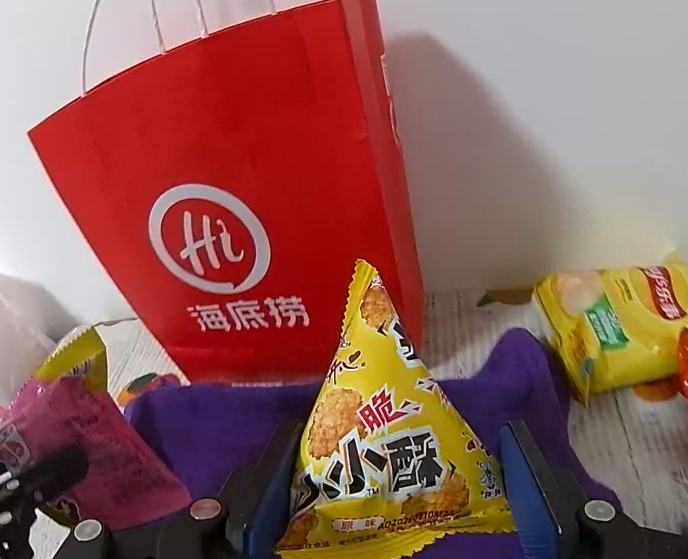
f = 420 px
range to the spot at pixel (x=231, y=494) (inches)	3.0
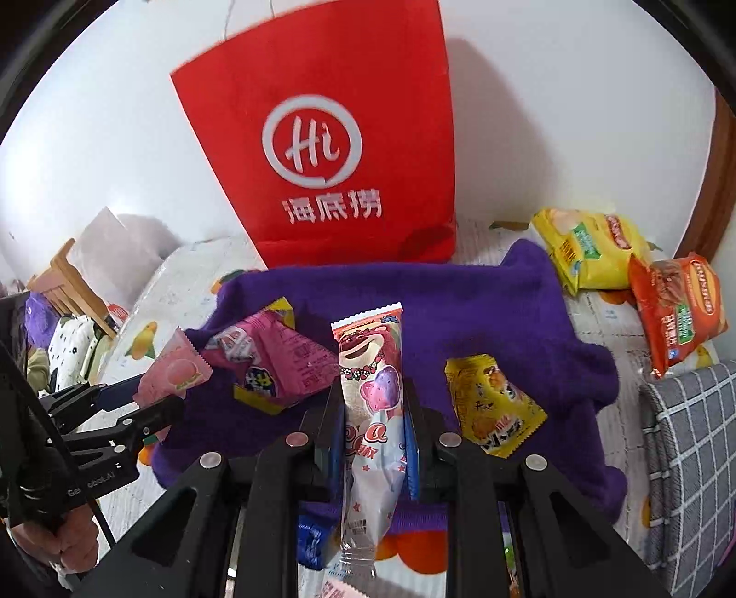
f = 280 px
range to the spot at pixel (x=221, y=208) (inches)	15.3
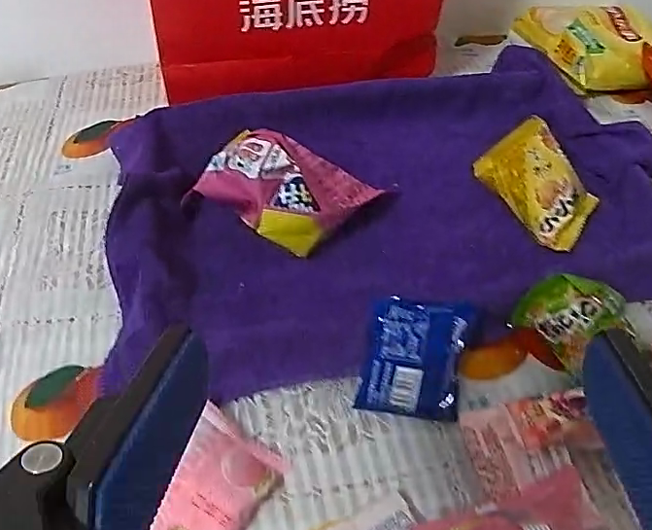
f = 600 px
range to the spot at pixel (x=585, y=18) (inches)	19.0
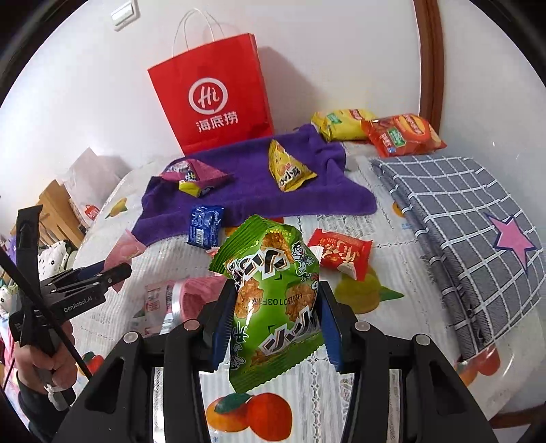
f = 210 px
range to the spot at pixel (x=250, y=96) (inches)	14.2
